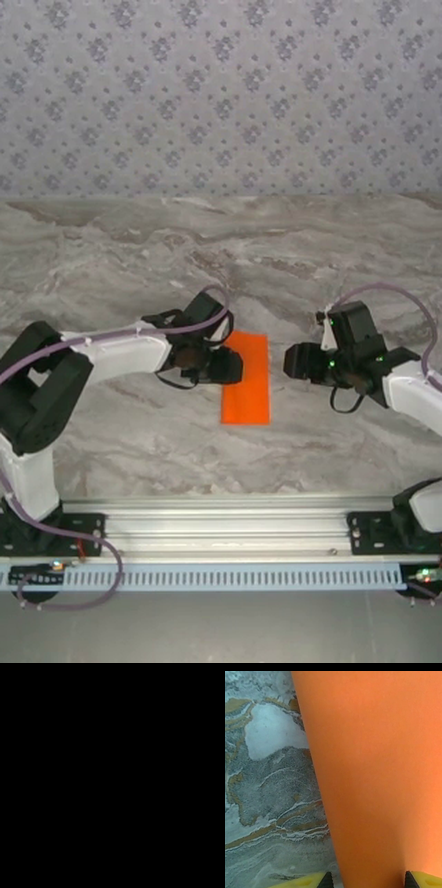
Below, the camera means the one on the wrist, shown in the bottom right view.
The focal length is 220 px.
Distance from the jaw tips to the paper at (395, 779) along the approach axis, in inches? 0.7 in
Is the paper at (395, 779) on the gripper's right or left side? right
